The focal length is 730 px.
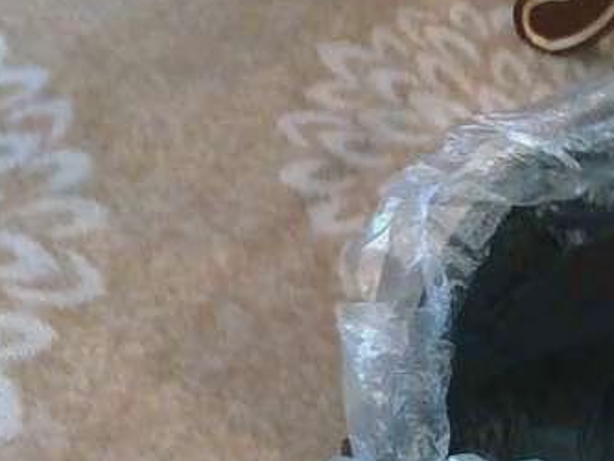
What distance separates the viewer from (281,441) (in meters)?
0.428

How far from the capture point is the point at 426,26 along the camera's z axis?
0.684 meters

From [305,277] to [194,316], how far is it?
0.080m

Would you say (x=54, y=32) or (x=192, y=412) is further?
(x=54, y=32)

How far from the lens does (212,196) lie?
0.532m

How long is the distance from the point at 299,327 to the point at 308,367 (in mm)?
29

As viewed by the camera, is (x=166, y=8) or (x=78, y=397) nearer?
(x=78, y=397)

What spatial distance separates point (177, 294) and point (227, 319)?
0.037m

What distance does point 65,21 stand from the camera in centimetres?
62.0

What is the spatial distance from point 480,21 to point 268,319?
39.2cm

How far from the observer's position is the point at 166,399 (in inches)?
17.14

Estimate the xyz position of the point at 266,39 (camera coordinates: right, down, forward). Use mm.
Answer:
(-33, -163, 642)

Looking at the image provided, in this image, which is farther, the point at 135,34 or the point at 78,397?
the point at 135,34

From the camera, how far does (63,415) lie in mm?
422

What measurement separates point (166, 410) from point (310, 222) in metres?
0.172

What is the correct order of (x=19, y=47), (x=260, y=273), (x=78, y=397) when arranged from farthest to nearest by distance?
(x=19, y=47), (x=260, y=273), (x=78, y=397)

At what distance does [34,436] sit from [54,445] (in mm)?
13

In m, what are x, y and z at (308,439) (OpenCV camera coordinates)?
(0.002, 0.127, 0.433)

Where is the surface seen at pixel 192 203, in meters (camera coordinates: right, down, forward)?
(-0.080, -0.018, 0.526)

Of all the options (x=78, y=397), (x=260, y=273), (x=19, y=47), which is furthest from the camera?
(x=19, y=47)

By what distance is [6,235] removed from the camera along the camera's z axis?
1.609 feet

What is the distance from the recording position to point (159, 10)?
25.40 inches

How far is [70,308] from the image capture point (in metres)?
0.464
